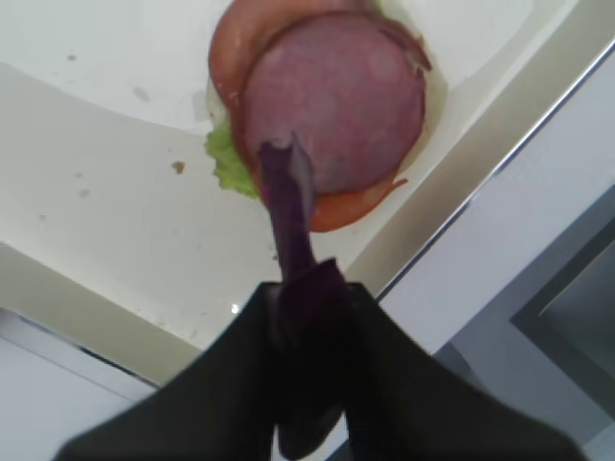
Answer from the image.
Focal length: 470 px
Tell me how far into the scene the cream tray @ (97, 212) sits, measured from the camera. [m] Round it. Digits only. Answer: 0.21
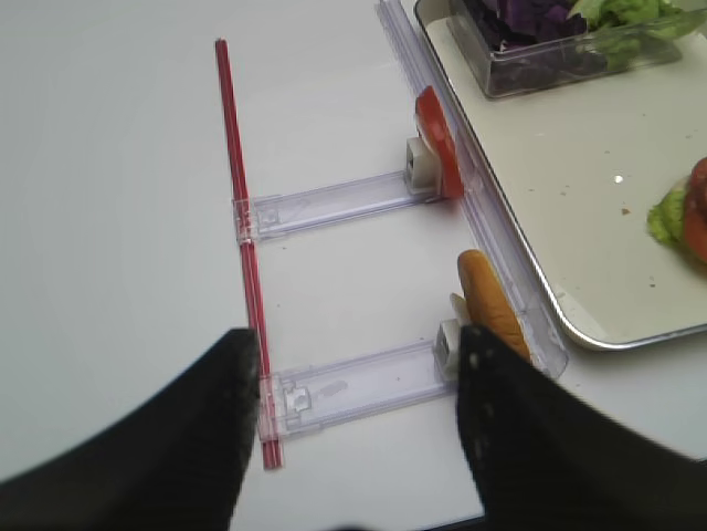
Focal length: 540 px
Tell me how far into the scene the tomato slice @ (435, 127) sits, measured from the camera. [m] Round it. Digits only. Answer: 0.36
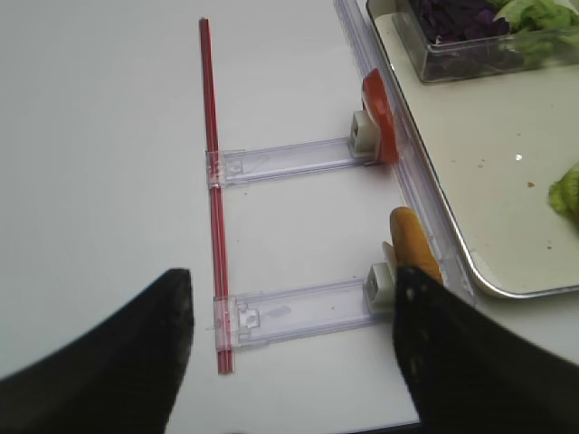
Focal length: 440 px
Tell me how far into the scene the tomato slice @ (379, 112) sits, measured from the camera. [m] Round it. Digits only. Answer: 0.36
